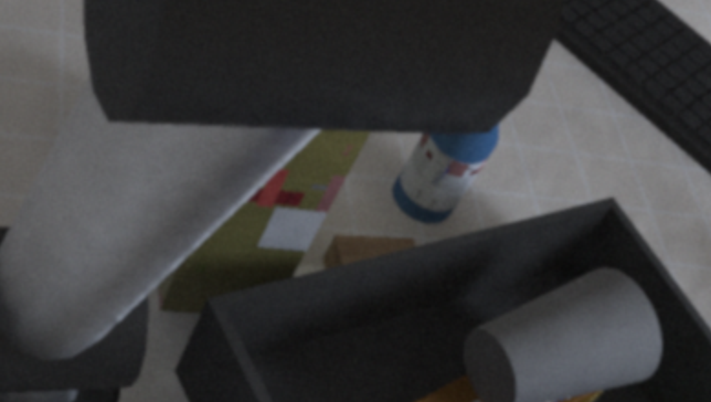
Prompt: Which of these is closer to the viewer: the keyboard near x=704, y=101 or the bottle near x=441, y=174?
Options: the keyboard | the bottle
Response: the bottle

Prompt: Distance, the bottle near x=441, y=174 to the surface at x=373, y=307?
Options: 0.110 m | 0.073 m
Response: 0.110 m

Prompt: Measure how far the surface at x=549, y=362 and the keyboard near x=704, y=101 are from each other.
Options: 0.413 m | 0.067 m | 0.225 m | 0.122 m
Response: 0.413 m

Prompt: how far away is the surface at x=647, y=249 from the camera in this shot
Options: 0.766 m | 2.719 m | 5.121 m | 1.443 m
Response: 0.766 m

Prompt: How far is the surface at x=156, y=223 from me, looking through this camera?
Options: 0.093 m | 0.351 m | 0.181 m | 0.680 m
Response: 0.351 m

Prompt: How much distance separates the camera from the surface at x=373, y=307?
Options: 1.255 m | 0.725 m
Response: 0.725 m

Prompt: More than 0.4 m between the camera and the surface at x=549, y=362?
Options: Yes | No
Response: Yes

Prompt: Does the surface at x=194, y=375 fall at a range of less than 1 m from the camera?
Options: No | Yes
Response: Yes

